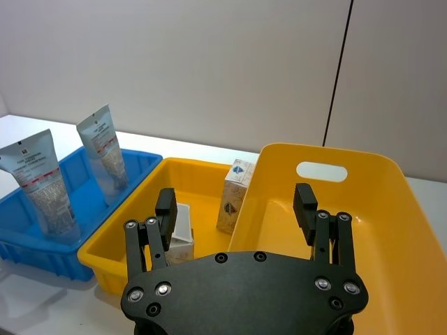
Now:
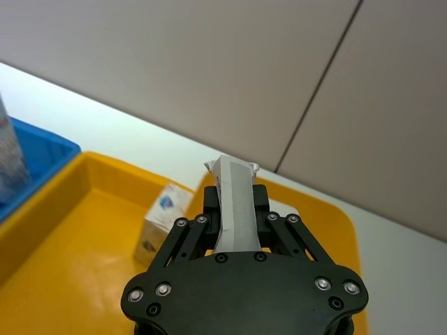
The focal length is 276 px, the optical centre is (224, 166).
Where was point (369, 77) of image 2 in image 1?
[373, 59]
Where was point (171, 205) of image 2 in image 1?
[242, 171]
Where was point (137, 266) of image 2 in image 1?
[220, 235]
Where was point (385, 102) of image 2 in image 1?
[393, 76]
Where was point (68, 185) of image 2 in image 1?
[158, 182]
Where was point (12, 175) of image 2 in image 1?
[120, 178]
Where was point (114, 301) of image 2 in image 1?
hidden
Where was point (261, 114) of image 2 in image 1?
[293, 115]
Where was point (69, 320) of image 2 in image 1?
hidden
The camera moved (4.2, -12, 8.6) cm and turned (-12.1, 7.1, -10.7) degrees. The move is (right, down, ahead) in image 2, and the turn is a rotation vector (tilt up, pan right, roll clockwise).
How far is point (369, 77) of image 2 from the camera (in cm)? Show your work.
Same point in image 1: (373, 59)
Lens distortion: small
Without the rotation = (373, 59) rotated by (12.1, -7.1, 10.7) degrees = (366, 24)
Disparity in y = 24 - 77 = -53 px
Pixels from centre = 24 - 166 = -142 px
Depth = (focal length × move down - pixels from centre × move ahead) / disparity = (276 × (-12) - (-142) × 8.6) / (-53) = (-3312 - (-1221.2)) / (-53) = -2090.8 / (-53) = 39.4 cm
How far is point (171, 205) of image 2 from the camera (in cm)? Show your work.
Same point in image 1: (242, 171)
Lens distortion: small
Without the rotation = (242, 171) rotated by (12.1, -7.1, 10.7) degrees = (212, 112)
Disparity in y = 112 - 205 = -93 px
Pixels from centre = 112 - 166 = -54 px
Depth = (focal length × move down - pixels from centre × move ahead) / disparity = (276 × (-12) - (-54) × 8.6) / (-93) = (-3312 - (-464.4)) / (-93) = -2847.6 / (-93) = 30.6 cm
